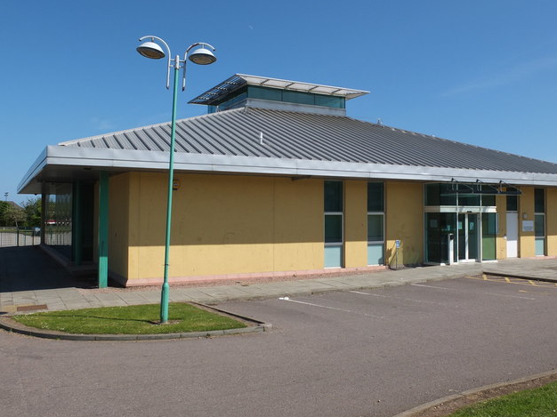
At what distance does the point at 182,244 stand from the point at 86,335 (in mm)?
7129

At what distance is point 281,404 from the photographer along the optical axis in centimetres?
622

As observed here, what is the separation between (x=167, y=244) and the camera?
11.3 metres

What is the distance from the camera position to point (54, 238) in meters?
29.7

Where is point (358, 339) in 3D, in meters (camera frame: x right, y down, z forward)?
(1.47, 2.40, 9.69)

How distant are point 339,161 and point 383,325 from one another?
807 cm

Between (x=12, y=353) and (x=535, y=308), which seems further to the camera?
(x=535, y=308)

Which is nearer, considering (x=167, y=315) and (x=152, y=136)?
(x=167, y=315)

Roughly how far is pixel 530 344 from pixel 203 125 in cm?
1449

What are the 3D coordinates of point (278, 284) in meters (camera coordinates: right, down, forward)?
(-0.01, 2.41, 16.75)

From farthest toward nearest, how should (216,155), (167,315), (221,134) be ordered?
1. (221,134)
2. (216,155)
3. (167,315)

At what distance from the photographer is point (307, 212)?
18929mm

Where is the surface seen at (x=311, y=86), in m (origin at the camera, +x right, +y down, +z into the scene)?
(1.85, -6.75, 28.78)

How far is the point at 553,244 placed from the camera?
1006 inches

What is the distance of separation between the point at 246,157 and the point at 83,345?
820 centimetres

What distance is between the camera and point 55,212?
97.8 feet

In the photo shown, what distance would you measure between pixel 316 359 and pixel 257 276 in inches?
381

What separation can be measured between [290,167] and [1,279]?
11161 mm

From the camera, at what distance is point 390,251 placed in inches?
819

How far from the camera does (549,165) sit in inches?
1067

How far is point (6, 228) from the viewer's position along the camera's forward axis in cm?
6887

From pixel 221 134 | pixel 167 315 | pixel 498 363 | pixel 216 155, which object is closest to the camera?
pixel 498 363
